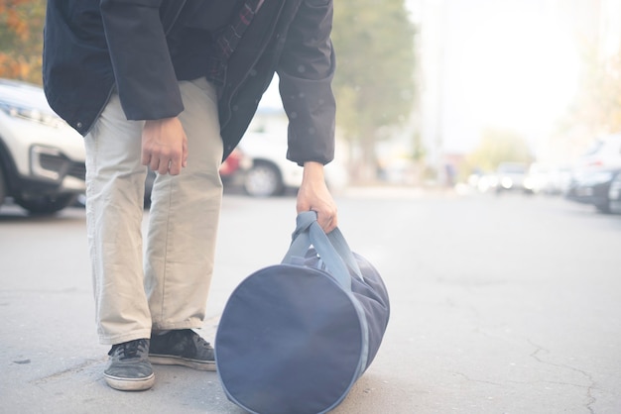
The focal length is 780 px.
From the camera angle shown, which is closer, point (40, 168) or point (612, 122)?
point (40, 168)

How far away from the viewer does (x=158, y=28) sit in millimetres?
2357

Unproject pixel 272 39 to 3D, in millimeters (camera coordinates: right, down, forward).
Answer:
(-131, -579, 2689)

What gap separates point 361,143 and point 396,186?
3.75 metres

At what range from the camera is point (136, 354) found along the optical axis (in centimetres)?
256

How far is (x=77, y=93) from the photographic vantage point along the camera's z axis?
251 cm

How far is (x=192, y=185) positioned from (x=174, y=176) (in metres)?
0.07

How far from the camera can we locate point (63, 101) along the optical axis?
252 cm

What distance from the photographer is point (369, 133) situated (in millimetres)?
37938

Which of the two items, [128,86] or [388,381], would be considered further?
[388,381]

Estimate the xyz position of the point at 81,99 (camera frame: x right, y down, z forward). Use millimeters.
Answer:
(-735, -346, 2512)

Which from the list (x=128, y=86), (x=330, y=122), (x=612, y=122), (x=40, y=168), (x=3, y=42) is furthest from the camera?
(x=612, y=122)

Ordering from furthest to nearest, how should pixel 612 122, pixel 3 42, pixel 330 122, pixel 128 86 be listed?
1. pixel 612 122
2. pixel 3 42
3. pixel 330 122
4. pixel 128 86

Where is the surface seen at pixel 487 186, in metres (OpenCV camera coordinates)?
(10.71, -1.23, 47.25)

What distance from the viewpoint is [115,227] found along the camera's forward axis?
254cm

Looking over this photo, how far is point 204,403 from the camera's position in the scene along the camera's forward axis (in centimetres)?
242

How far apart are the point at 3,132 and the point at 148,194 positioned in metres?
2.93

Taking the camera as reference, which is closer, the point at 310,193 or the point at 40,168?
the point at 310,193

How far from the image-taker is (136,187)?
259 centimetres

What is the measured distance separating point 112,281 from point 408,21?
3335 cm

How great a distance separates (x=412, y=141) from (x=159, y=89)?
139 ft

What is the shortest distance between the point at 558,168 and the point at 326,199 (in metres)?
38.8

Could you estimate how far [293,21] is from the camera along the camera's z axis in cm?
273
